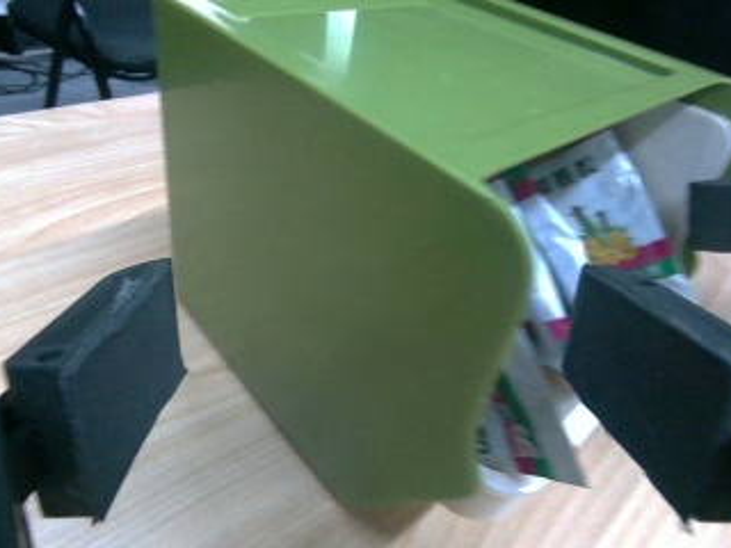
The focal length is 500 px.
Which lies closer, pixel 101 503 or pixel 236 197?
pixel 101 503

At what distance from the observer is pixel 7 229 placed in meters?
0.23

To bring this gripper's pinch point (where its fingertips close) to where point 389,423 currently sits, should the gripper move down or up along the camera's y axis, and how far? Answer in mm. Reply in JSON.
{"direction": "down", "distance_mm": 31}

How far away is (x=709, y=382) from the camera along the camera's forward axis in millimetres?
66

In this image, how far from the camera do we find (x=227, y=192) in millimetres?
149

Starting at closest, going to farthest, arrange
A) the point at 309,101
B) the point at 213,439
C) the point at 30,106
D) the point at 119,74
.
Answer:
the point at 309,101 < the point at 213,439 < the point at 119,74 < the point at 30,106

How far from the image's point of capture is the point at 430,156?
0.297ft

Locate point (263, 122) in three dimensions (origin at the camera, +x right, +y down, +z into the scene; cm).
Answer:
(-2.6, -3.8, 12.3)

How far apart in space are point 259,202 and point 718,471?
112mm

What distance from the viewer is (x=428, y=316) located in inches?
4.06

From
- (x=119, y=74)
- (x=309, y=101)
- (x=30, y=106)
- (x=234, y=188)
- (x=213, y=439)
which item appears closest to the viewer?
(x=309, y=101)

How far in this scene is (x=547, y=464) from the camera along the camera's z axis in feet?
0.37

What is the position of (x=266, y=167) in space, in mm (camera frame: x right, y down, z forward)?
(-26, -28, 129)

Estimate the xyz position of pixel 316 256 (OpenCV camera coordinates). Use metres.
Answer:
(-0.013, -0.004, 0.126)

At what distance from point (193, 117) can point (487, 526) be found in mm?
168

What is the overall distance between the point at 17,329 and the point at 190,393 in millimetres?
78

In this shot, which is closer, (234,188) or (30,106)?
(234,188)

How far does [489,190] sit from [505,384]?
51mm

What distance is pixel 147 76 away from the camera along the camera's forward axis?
838 millimetres

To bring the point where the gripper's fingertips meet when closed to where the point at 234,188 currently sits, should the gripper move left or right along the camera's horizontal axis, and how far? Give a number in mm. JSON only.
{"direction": "left", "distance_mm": 40}

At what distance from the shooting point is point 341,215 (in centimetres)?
11.3

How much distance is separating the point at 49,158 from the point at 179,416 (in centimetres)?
19.8

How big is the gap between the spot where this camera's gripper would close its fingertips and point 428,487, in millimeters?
49

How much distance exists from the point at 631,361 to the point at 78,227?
252mm

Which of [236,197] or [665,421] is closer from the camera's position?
[665,421]

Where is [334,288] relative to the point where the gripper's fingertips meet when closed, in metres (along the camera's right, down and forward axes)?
(-0.009, -0.004, 0.011)

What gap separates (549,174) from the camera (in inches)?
7.69
